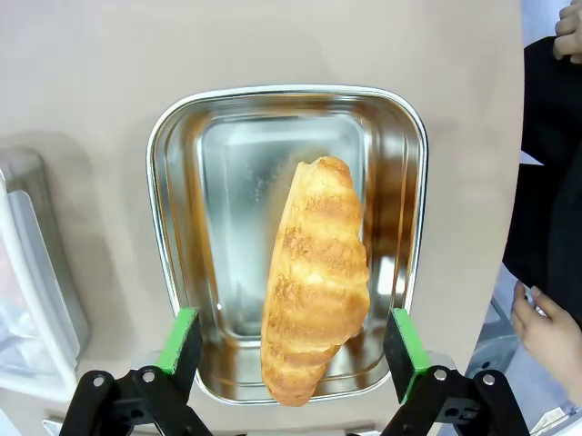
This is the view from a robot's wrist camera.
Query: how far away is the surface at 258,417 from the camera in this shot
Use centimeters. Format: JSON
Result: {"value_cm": 27}
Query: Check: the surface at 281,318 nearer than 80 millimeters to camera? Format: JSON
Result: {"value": false}
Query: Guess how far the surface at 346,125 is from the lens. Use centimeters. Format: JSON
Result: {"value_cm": 18}
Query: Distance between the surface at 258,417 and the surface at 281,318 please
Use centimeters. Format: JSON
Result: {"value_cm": 18}
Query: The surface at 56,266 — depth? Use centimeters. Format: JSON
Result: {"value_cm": 19}
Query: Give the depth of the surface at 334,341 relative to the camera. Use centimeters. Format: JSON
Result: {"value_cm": 15}
